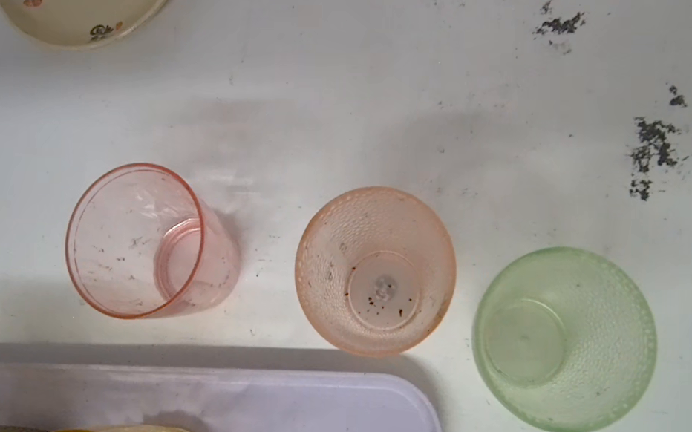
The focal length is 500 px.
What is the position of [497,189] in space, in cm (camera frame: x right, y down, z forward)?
(9.2, -1.3, 30.8)

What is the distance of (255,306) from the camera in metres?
0.310

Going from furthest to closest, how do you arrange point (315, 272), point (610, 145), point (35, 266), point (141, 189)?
point (35, 266), point (610, 145), point (141, 189), point (315, 272)

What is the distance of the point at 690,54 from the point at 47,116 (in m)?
0.422

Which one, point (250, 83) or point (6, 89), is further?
point (6, 89)

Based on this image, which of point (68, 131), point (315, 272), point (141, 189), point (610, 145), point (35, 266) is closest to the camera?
point (315, 272)

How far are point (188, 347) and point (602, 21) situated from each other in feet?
1.049

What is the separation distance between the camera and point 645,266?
286 mm

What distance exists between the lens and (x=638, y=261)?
28.7 centimetres

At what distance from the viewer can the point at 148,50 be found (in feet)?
1.199

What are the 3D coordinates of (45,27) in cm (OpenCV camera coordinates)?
(-21.5, -12.3, 37.2)

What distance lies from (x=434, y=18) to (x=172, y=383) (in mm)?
274

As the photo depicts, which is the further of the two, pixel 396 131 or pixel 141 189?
pixel 396 131

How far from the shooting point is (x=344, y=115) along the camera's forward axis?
333 mm

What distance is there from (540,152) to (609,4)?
3.86 inches

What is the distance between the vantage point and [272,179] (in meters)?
0.329

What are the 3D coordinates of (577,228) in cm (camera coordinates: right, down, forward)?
(13.6, 0.9, 29.6)

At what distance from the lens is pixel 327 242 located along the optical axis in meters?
0.260

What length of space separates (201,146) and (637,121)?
0.272 meters

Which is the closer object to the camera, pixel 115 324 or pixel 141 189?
pixel 141 189

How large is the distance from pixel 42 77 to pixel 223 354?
0.765 feet

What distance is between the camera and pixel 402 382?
274mm

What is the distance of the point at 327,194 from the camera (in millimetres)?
321
